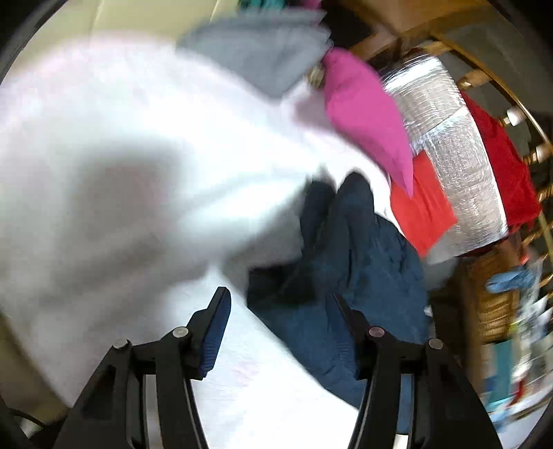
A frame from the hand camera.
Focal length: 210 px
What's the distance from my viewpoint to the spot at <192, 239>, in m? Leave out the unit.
0.158

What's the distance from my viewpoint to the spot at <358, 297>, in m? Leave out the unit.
0.197

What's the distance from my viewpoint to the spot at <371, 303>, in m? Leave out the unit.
0.206

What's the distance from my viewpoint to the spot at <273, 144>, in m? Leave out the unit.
0.295

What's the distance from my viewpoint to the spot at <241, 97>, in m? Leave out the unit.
0.296

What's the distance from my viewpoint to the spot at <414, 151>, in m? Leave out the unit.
0.792

